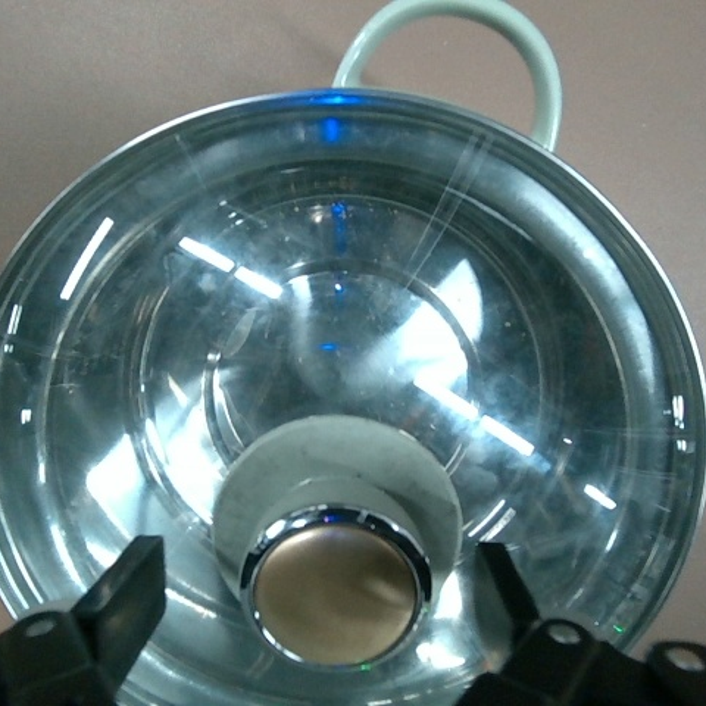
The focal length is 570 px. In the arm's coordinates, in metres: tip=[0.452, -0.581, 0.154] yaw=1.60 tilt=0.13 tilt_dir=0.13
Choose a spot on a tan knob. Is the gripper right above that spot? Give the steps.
Tan knob: pixel (334, 587)
Going straight down, the gripper lands at: (320, 574)
Gap right in the image ~ 0.006 m
Gap up in the image ~ 0.019 m, after correcting for the viewing angle (in raw pixels, the point is below the landing spot)
Image right, in the arm's axes = (cos(yaw), sin(yaw)) = (cos(1.60), sin(1.60)) = (-0.029, 1.000)
Image up, in the arm's axes = (-sin(yaw), cos(yaw)) = (-1.000, -0.029)
Move = gap right * image right + gap up * image up = 0.006 * (-0.029, 1.000) + 0.019 * (-1.000, -0.029) = (-0.019, 0.005) m
Goal = tip + move = (0.452, -0.581) + (-0.019, 0.005) = (0.433, -0.576) m
Distance to move = sqrt((-0.019)**2 + 0.005**2) = 0.01965 m
Lined up (within 0.02 m)? 0.01965 < 0.02, so yes
